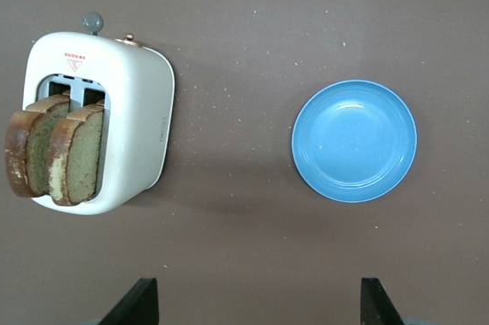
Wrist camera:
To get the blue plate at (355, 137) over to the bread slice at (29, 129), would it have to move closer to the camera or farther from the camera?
closer
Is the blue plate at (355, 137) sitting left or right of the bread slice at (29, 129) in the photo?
right
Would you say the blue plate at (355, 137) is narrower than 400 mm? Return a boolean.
true
